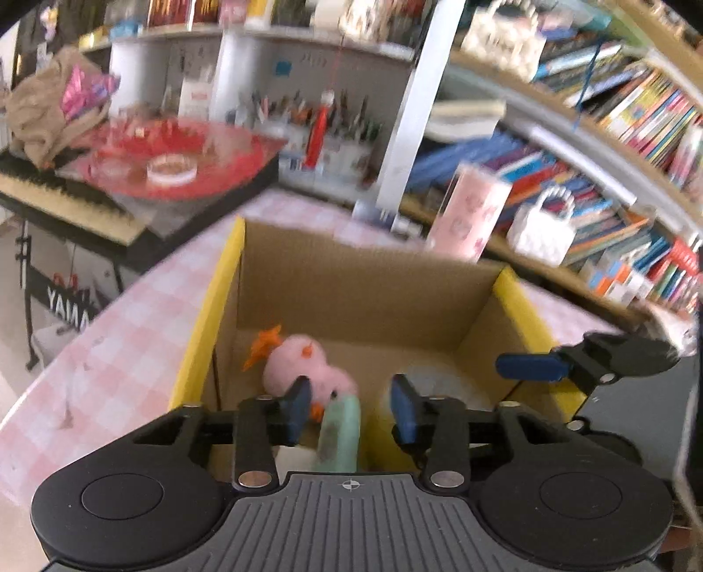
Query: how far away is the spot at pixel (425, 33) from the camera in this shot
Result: Roughly 365 millimetres
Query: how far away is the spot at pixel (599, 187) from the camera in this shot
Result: Roughly 489 millimetres
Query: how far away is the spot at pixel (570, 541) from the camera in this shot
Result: Roughly 36 millimetres
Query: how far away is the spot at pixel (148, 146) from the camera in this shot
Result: Roughly 451 millimetres
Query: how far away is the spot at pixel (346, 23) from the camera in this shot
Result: Roughly 345 millimetres
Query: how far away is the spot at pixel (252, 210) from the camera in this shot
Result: Roughly 496 millimetres
